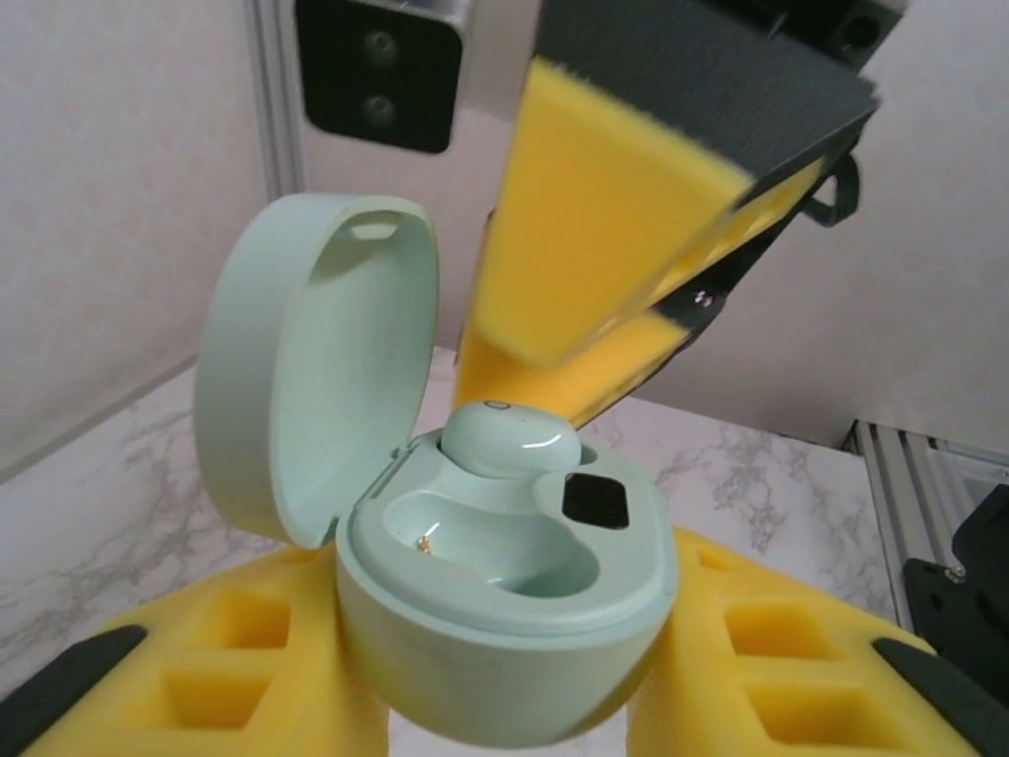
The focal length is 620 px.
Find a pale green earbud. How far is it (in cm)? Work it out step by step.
Location: (495, 440)
Endpoints: (442, 440), (579, 440)
Size in the image = 579 − 442 = 137 px
Physical size ≈ 2.1 cm
Distance = focal length × physical size ÷ size in the image = 620 × 2.1 ÷ 137 = 9.5 cm
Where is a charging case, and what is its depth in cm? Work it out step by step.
Location: (506, 606)
Endpoints: (232, 256), (615, 708)
Size in the image = √((615 − 232)² + (708 − 256)²) = 592 px
Physical size ≈ 5.9 cm
Distance = focal length × physical size ÷ size in the image = 620 × 5.9 ÷ 592 = 6.2 cm
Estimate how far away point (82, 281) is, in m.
0.568
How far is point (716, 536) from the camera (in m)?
0.515
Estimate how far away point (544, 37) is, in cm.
8.7
